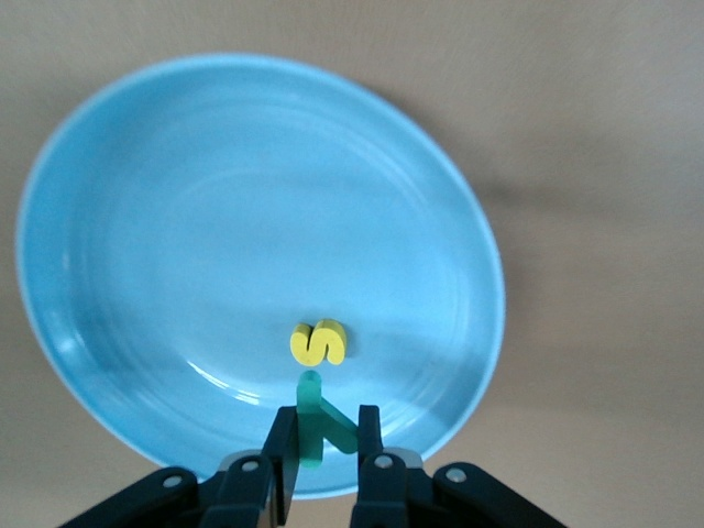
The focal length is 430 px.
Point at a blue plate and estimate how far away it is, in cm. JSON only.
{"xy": [220, 220], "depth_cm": 17.7}
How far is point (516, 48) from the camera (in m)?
0.150
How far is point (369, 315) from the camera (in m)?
0.188
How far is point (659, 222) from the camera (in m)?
0.168
